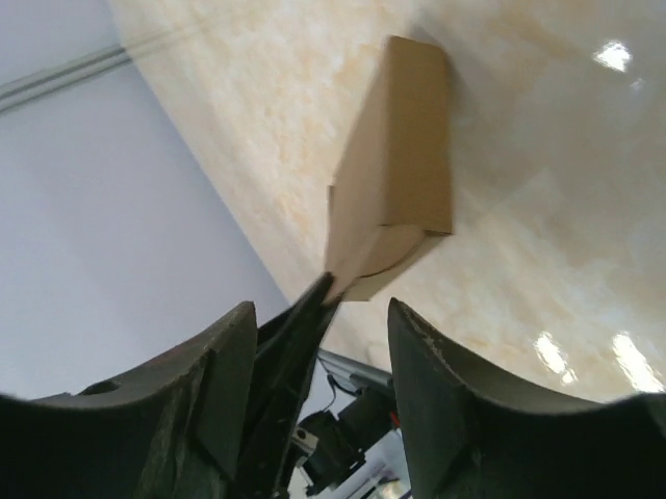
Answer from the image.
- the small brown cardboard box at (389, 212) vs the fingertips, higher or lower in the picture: higher
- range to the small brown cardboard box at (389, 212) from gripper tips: 4.2 cm
